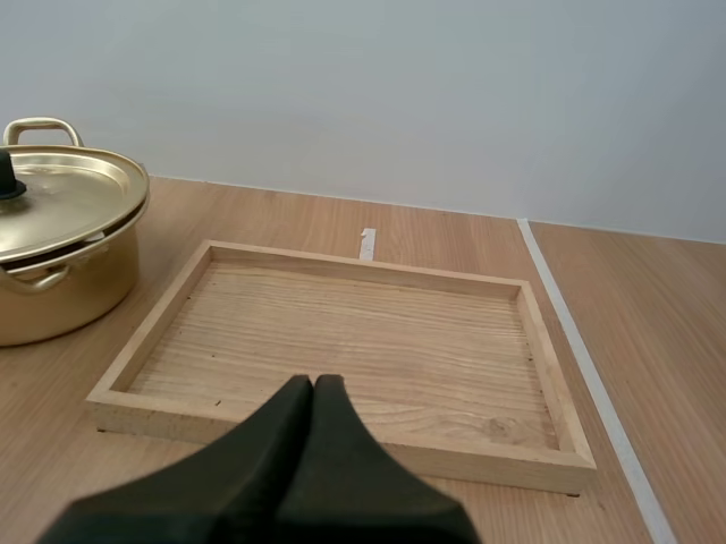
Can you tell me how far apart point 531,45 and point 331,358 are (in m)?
0.323

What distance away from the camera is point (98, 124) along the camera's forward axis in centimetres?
45.5

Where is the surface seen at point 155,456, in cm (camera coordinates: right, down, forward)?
(-10.9, 9.4, 22.7)

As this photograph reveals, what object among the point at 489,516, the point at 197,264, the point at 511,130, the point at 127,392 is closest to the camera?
the point at 489,516

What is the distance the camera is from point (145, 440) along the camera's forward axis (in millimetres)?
233

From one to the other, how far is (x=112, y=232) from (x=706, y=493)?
37.1 centimetres

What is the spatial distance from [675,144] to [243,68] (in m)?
0.423

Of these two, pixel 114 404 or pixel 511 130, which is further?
pixel 511 130

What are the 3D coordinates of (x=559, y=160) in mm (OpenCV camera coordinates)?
(196, -118, 442)

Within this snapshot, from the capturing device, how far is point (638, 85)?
1.301 ft

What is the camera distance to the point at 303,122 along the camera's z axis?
17.29 inches

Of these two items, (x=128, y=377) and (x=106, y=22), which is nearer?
(x=128, y=377)

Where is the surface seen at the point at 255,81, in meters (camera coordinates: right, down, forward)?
(-0.105, -0.187, 0.418)

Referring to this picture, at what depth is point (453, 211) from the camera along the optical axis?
48.3 centimetres

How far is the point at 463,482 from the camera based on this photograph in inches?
9.07

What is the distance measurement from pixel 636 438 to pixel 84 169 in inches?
16.77

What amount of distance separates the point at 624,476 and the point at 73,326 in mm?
346

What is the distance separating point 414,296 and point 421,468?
14.1 centimetres

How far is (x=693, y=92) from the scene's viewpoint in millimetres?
397

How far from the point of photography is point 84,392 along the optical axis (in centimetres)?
25.3

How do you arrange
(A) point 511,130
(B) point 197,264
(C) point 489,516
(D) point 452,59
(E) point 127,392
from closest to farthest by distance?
(C) point 489,516
(E) point 127,392
(B) point 197,264
(D) point 452,59
(A) point 511,130

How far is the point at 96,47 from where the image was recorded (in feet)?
1.344

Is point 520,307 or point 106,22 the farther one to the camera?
point 106,22
